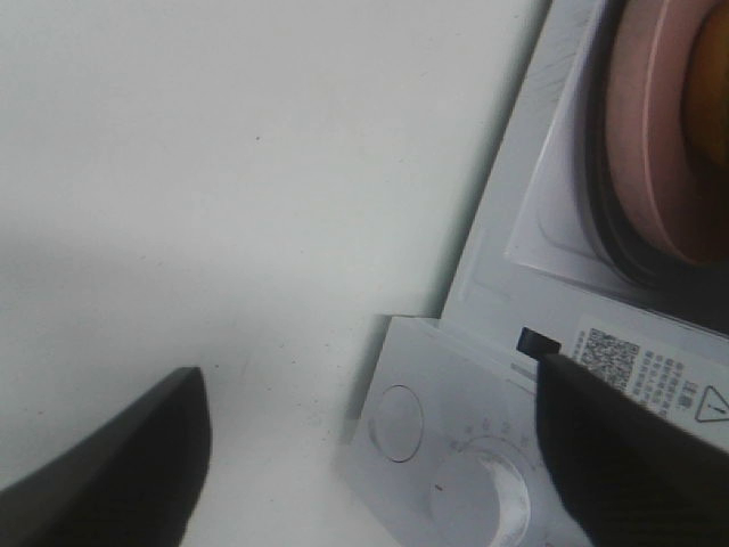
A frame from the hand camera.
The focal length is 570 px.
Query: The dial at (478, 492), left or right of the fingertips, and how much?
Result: 0.045 meters right
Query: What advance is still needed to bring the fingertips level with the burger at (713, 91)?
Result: Roughly 0.208 meters
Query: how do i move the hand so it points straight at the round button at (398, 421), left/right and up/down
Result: 0.019 meters right / 0.103 meters down
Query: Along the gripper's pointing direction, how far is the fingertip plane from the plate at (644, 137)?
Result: Roughly 0.154 meters
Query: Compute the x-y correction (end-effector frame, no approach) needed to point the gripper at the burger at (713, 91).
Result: 0.188 meters right / 0.043 meters up
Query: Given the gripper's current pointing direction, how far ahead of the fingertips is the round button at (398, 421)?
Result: Roughly 0.128 meters
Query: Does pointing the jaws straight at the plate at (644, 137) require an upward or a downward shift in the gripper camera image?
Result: Up
